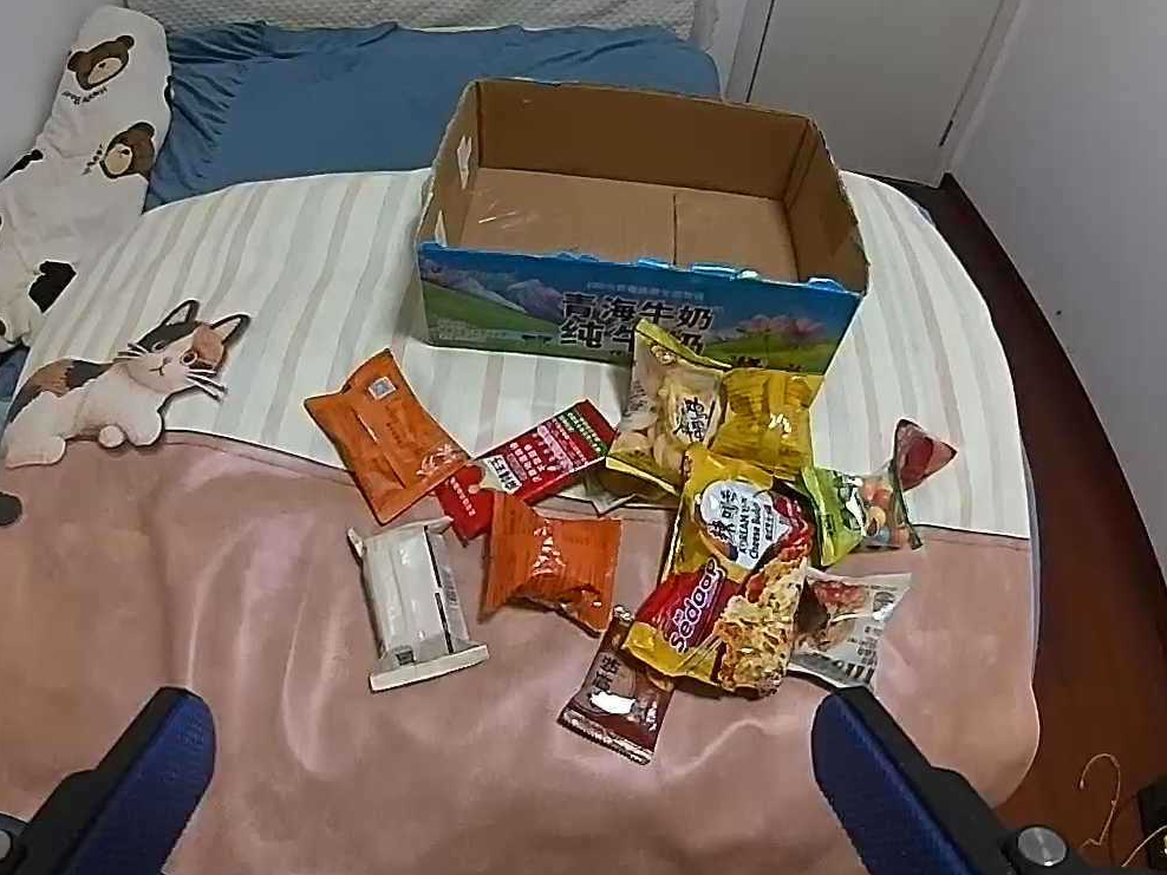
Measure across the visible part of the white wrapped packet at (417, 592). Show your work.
Real size ≈ 10.6 cm
Opposite edges: (409, 524), (429, 680)
Size in pixels = √((429 - 409)² + (680 - 524)²) = 157 px
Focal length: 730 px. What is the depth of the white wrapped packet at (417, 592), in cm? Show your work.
Depth = focal length · real size / size in pixels = 730 · 10.6 / 157 = 49.3 cm
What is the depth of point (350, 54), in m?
1.353
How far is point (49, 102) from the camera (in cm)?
111.2
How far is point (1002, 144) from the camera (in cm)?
173.7
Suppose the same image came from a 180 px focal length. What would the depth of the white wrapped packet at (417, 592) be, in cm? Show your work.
Depth = focal length · real size / size in pixels = 180 · 10.6 / 157 = 12.2 cm
